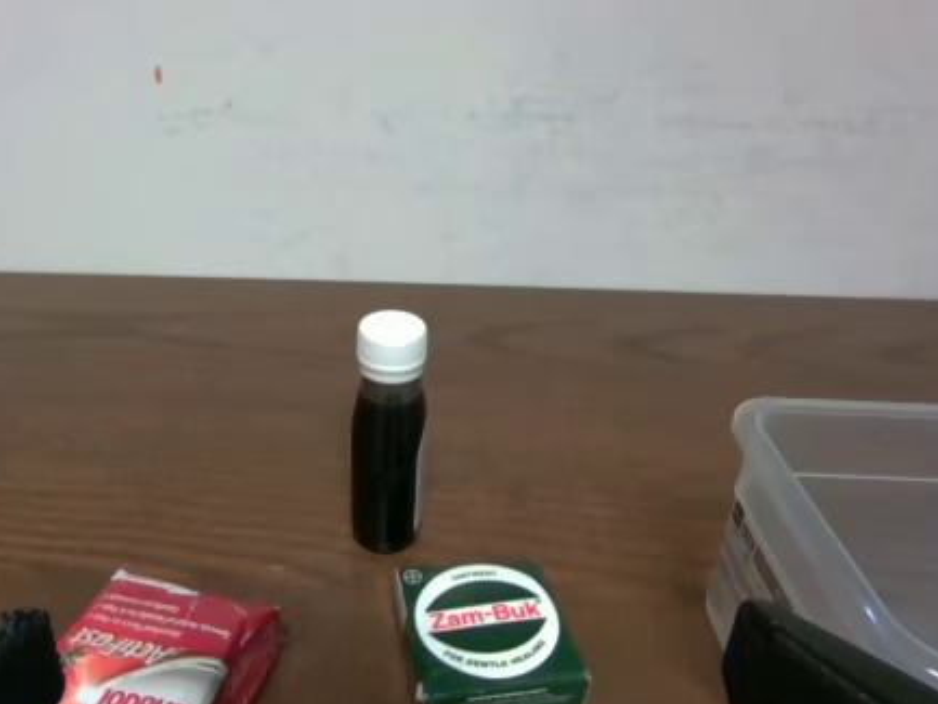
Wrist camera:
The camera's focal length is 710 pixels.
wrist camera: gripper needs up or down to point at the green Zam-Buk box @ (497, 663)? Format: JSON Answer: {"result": "down"}
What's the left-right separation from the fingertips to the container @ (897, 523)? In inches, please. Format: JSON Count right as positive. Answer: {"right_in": 8.8}
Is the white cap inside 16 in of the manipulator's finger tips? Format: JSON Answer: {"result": true}
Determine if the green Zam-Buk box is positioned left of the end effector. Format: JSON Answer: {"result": false}
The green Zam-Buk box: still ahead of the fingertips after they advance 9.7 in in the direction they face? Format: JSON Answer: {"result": false}
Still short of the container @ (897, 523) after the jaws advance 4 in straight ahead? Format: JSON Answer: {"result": true}
